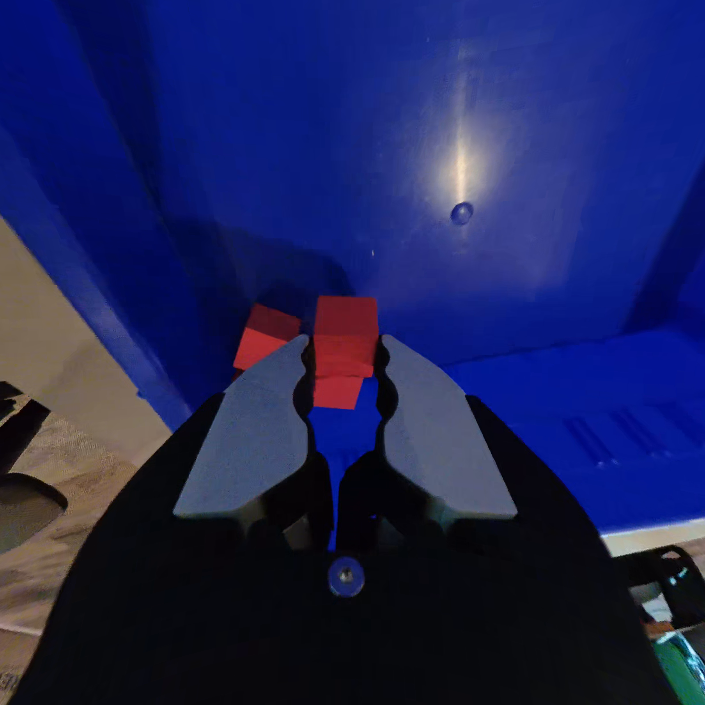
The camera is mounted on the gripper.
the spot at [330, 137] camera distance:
124 mm
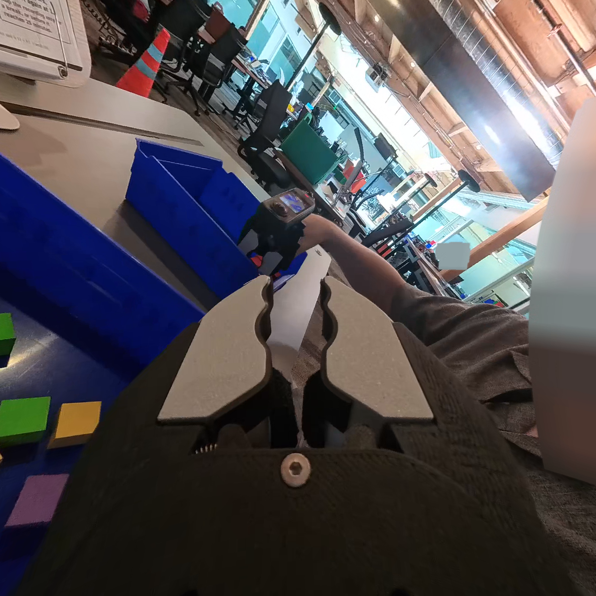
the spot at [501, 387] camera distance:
318 mm
